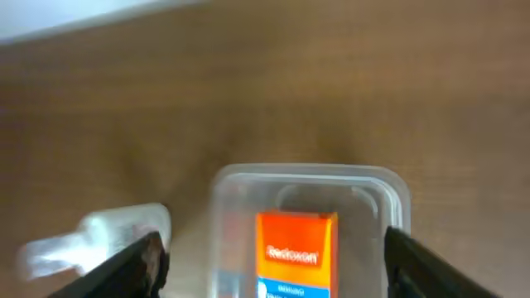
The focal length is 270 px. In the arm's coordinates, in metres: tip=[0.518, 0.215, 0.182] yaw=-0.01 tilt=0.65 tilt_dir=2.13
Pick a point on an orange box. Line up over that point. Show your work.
Orange box: at (295, 235)
Where the gripper would land: (333, 202)
Error right in the image: about -0.016 m
Error up in the image: about -0.017 m
Image right, in the arm's axes = (cos(yaw), sin(yaw)) = (cos(-0.01), sin(-0.01)) = (1.000, -0.010)
Image up, in the arm's axes = (-sin(yaw), cos(yaw)) = (0.010, 1.000)
Move = error right * image right + error up * image up = -0.016 * (1.000, -0.010) + (-0.017) * (0.010, 1.000) = (-0.016, -0.017) m
Target = tip + move = (0.518, 0.215) + (-0.016, -0.017) = (0.502, 0.198) m
Distance to move = sqrt((-0.016)^2 + (-0.017)^2) = 0.023 m
Lined up already (within 0.02 m)? 0.023 >= 0.02, so no
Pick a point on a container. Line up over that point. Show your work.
Container: at (361, 191)
Where the gripper would land: (333, 202)
Error right in the image: about 0.027 m
Error up in the image: about 0.011 m
Image right, in the arm's axes = (cos(yaw), sin(yaw)) = (cos(-0.01), sin(-0.01)) = (1.000, -0.010)
Image up, in the arm's axes = (-sin(yaw), cos(yaw)) = (0.010, 1.000)
Move = error right * image right + error up * image up = 0.027 * (1.000, -0.010) + 0.011 * (0.010, 1.000) = (0.027, 0.011) m
Target = tip + move = (0.518, 0.215) + (0.027, 0.011) = (0.545, 0.226) m
Distance to move = sqrt(0.027^2 + 0.011^2) = 0.029 m
Lined up already (within 0.02 m)? 0.029 >= 0.02, so no
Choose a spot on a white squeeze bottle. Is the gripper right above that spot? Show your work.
White squeeze bottle: at (111, 228)
Where the gripper would land: (333, 202)
Error right in the image: about -0.213 m
Error up in the image: about -0.030 m
Image right, in the arm's axes = (cos(yaw), sin(yaw)) = (cos(-0.01), sin(-0.01)) = (1.000, -0.010)
Image up, in the arm's axes = (-sin(yaw), cos(yaw)) = (0.010, 1.000)
Move = error right * image right + error up * image up = -0.213 * (1.000, -0.010) + (-0.030) * (0.010, 1.000) = (-0.213, -0.028) m
Target = tip + move = (0.518, 0.215) + (-0.213, -0.028) = (0.305, 0.187) m
Distance to move = sqrt((-0.213)^2 + (-0.028)^2) = 0.215 m
Lined up (within 0.02 m)? 0.215 >= 0.02, so no
